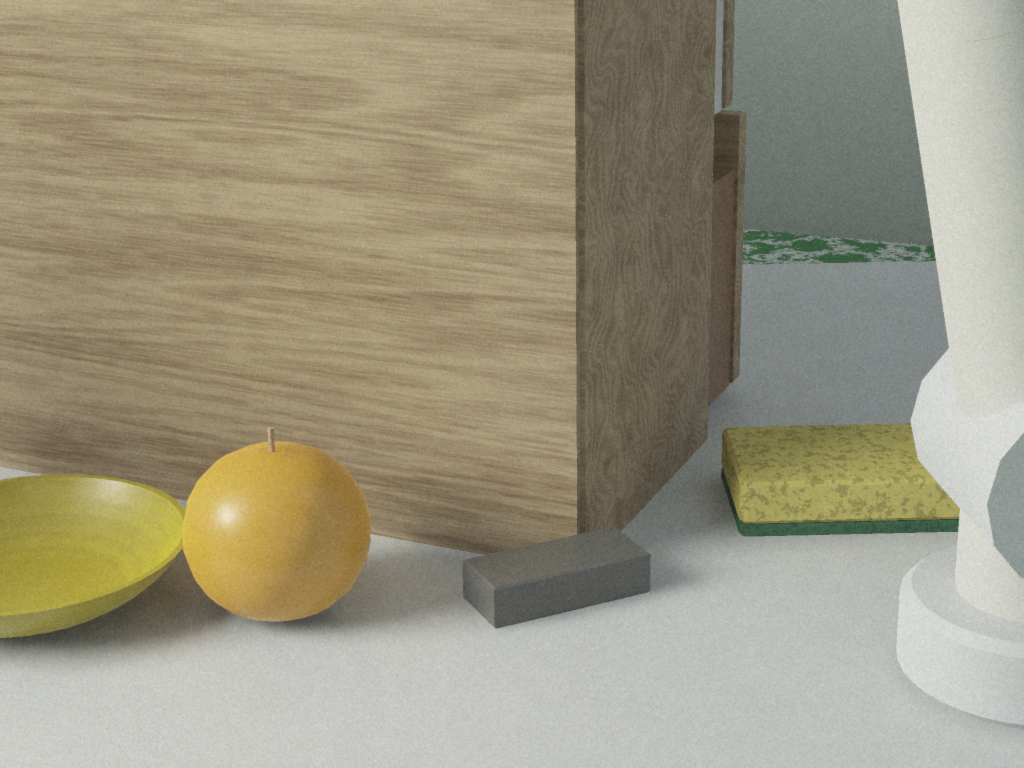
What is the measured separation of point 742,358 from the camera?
1.072 m

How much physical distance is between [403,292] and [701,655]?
7.97 inches

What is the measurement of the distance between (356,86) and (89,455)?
9.83 inches

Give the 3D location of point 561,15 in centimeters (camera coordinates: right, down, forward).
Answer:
(2.0, -14.5, 73.2)

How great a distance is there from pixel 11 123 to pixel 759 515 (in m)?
0.390

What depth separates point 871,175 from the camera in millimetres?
3798

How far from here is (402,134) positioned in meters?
0.779

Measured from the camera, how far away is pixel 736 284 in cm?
99.6

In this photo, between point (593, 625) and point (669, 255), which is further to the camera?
point (669, 255)

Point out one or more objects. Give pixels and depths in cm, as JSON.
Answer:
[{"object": "sponge", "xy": [831, 481], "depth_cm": 83.6}]

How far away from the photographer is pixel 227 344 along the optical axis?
2.798 feet

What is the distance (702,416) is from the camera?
944 millimetres

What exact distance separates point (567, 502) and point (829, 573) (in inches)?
4.66

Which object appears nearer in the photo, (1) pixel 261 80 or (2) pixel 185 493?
(1) pixel 261 80

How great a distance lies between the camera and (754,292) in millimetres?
1191

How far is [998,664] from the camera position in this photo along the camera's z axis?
26.56 inches

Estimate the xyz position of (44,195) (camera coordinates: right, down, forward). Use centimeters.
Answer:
(-21.9, -8.8, 86.9)

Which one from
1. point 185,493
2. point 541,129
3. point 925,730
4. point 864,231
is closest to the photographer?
point 925,730
